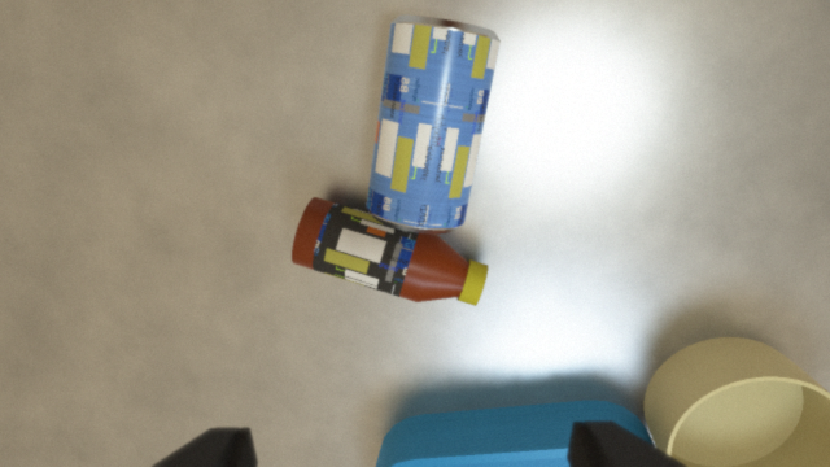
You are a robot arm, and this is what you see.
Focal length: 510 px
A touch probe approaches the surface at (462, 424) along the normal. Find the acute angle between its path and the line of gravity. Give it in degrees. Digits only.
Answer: 90
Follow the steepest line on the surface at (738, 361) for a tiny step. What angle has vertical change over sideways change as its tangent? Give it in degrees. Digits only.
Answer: 89
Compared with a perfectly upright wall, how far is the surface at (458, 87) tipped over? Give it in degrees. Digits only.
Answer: 64
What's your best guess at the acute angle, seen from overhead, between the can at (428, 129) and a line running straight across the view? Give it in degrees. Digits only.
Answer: 81
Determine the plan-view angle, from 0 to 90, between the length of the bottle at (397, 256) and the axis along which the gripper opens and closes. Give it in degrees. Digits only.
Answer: 17
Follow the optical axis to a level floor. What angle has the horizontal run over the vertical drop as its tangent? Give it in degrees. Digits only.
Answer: 18
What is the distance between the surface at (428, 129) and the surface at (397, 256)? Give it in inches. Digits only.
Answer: 3
